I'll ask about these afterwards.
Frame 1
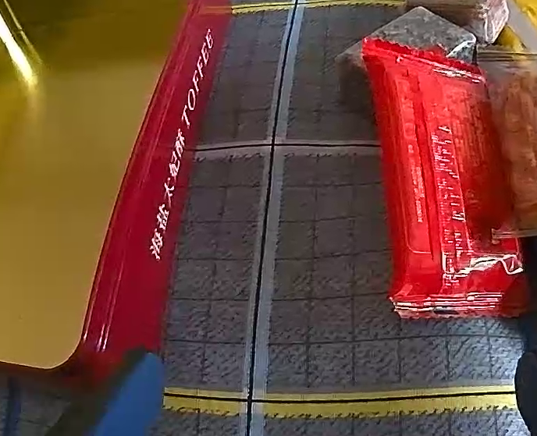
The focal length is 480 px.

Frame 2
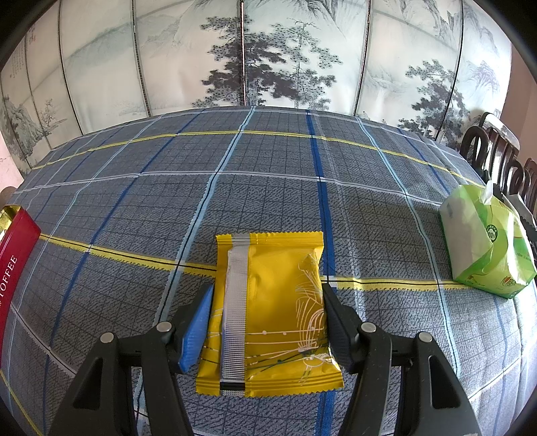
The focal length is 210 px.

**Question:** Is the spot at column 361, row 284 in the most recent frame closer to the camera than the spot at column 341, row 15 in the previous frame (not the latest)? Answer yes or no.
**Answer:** yes

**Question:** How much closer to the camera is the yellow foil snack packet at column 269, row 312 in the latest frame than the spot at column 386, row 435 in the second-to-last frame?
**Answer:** 51 mm

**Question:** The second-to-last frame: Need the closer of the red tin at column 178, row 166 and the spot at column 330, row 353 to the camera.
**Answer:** the spot at column 330, row 353

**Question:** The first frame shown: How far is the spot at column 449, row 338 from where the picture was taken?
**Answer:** 156 mm

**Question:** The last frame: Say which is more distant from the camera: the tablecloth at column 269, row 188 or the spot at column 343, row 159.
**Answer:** the spot at column 343, row 159

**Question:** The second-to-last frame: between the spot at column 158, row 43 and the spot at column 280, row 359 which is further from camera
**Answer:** the spot at column 158, row 43

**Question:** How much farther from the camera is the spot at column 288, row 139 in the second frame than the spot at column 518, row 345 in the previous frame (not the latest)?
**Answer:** 103 mm

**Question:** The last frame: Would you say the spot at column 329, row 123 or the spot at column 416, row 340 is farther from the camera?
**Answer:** the spot at column 329, row 123

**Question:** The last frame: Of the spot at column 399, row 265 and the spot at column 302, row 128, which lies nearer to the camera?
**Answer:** the spot at column 399, row 265

